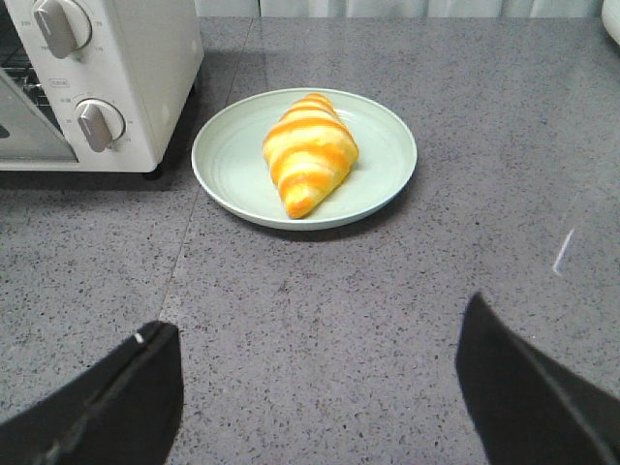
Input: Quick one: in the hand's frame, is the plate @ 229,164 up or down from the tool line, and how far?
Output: 1.3 inches down
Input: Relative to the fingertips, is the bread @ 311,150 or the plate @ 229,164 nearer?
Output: the bread
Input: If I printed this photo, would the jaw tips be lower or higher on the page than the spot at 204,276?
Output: lower
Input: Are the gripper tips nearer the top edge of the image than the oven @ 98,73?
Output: no
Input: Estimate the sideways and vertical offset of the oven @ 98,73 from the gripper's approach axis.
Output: 5.9 inches left, then 2.0 inches up
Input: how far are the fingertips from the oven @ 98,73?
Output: around 11.6 inches
